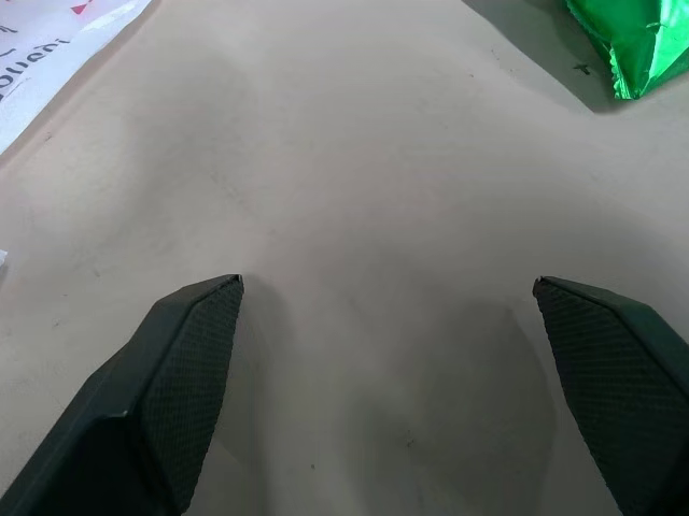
Input: What depth would a depth sensor at the camera report for the spot at (30, 108), in inches? Answer in JSON.
Output: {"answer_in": 5.5}
Input: Tell me which of the spot at (61, 376) and the spot at (127, 95) is more distant from the lens. Answer in JSON.
Output: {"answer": "spot at (127, 95)"}
Input: How far does the camera sit from the spot at (470, 416), in inches? Answer in JSON.
Output: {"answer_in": 3.6}
Input: What's farther from the viewpoint: the spot at (334, 369) or the spot at (223, 175)? Answer in JSON.
Output: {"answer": "spot at (223, 175)"}
Input: From where this photo was taken, how far away is the spot at (455, 374), in inches? Answer in JSON.
Output: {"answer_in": 3.8}
